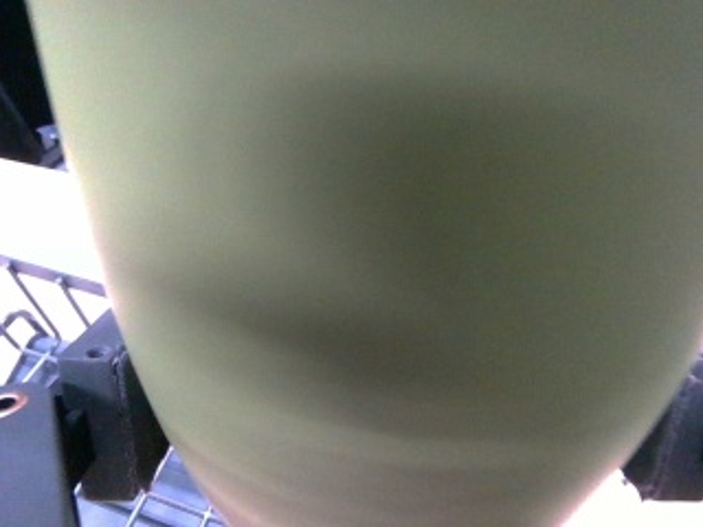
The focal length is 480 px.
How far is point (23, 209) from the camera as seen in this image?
0.373 metres

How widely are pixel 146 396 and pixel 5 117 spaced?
4.407ft

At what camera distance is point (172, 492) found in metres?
0.202

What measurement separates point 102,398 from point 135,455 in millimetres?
12

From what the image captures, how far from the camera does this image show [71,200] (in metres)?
0.381

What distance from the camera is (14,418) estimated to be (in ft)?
0.199

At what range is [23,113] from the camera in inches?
45.62

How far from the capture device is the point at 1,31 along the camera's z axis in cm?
103.5

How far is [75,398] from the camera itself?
6.9cm

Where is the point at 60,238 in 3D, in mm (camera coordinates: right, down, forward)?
(-219, -19, 350)

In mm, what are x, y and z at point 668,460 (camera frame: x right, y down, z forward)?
(48, 30, 74)

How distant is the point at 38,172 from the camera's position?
0.407 metres

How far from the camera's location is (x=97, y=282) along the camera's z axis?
18.9 cm

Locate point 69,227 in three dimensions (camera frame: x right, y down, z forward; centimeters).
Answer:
(-21.8, -2.8, 35.9)
